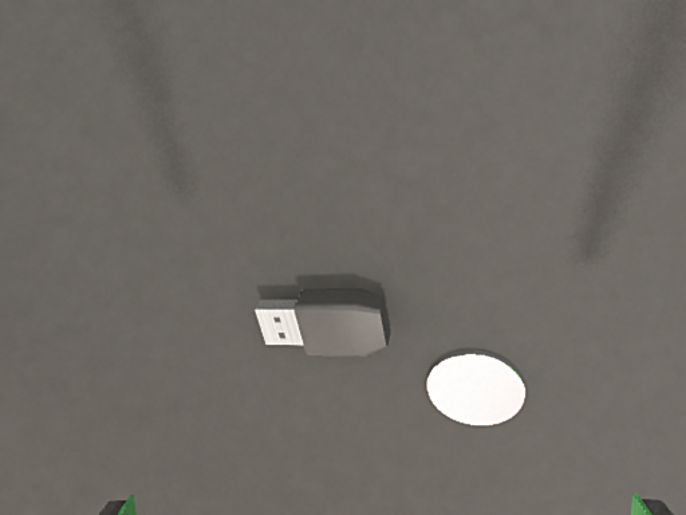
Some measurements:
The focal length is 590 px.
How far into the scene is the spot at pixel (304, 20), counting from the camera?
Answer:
119 millimetres
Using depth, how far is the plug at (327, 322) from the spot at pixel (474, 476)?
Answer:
73 millimetres
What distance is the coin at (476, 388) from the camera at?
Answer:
157 millimetres
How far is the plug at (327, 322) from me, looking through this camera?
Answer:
148 millimetres
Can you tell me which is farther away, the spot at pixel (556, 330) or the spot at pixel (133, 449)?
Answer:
the spot at pixel (133, 449)
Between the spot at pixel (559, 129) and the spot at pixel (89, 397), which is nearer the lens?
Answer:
the spot at pixel (559, 129)
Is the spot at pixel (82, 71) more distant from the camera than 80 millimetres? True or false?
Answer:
true
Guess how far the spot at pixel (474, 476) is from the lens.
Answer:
179 millimetres
